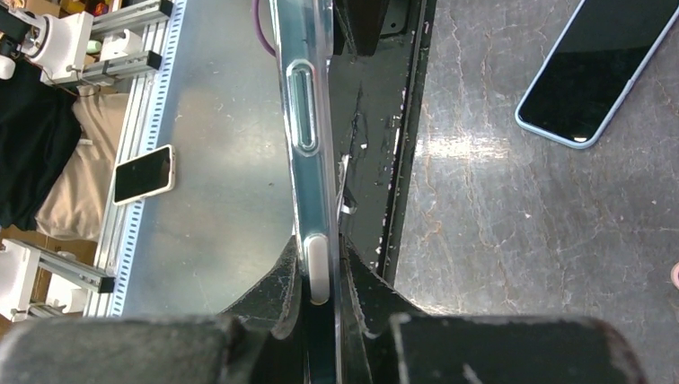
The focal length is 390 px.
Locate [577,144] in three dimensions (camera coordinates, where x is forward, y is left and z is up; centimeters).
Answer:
(36.0, -21.8, 4.3)

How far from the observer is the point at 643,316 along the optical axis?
1.058 ft

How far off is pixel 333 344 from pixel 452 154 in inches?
13.98

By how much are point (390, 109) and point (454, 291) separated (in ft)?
0.726

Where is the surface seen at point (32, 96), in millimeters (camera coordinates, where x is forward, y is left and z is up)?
(883, 719, 224)

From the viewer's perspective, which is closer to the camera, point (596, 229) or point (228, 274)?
point (596, 229)

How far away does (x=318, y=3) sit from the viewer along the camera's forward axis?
0.267ft

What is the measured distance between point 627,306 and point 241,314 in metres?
0.371

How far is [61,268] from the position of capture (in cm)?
74.9

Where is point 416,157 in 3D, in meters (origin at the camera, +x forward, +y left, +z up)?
(0.445, -0.087, 0.039)

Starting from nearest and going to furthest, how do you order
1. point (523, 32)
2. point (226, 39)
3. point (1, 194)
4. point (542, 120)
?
1. point (542, 120)
2. point (523, 32)
3. point (226, 39)
4. point (1, 194)

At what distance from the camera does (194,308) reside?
0.580 m

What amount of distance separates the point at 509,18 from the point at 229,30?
0.439 meters

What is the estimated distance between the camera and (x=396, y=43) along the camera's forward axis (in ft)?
1.579

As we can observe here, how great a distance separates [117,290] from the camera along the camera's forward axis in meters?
0.683

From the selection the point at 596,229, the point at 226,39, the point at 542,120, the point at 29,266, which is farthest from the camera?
the point at 29,266

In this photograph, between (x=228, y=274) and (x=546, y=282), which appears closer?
(x=546, y=282)

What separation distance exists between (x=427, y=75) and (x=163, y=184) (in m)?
0.461

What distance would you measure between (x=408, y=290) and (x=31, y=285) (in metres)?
0.823

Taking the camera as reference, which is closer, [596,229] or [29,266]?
[596,229]

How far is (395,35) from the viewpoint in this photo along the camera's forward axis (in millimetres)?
482

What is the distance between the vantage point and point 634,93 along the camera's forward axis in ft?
1.155

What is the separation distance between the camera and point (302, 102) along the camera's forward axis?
86mm
